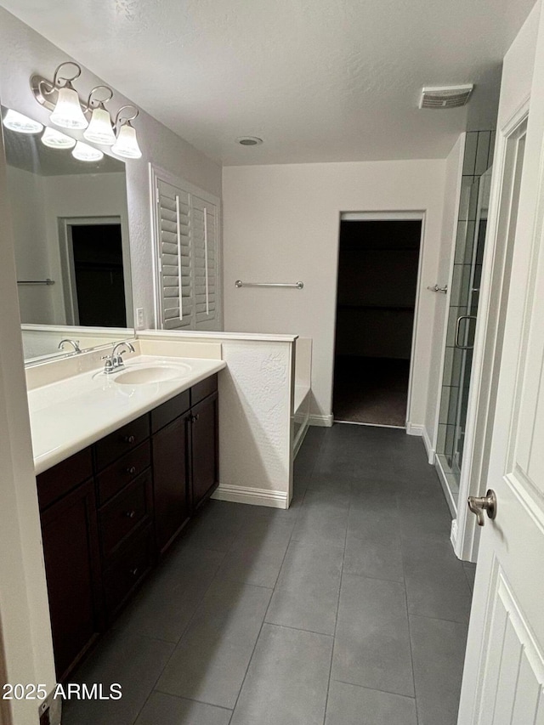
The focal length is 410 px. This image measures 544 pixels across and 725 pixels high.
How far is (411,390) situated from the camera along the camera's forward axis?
3674 millimetres

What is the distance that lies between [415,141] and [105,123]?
6.74 feet

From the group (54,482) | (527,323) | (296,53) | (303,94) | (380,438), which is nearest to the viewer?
(527,323)

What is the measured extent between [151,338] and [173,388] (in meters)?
0.79

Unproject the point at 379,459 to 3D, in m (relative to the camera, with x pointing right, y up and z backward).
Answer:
(0.84, -0.75, -3.17)

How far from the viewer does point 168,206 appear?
270cm

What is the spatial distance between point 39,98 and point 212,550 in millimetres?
2194

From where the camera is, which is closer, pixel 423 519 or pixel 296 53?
pixel 296 53

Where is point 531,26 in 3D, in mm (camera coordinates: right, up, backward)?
(954, 1234, -1501)

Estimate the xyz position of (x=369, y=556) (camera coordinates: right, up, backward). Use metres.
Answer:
(0.49, -0.97, -2.05)

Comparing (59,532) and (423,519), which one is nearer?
(59,532)

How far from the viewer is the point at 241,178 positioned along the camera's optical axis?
3615 mm

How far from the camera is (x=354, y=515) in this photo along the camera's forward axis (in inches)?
94.7

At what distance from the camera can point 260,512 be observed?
245 cm

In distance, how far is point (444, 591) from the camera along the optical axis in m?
1.82

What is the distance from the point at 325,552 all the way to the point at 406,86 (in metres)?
2.41

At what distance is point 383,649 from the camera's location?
1523 mm

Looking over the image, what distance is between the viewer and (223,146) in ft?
10.0

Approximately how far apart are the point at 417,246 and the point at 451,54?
4.51m

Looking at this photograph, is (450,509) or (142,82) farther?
(450,509)

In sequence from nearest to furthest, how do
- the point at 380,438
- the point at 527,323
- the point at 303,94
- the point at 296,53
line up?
the point at 527,323, the point at 296,53, the point at 303,94, the point at 380,438

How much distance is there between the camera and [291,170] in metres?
3.50

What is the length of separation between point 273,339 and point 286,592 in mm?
1237
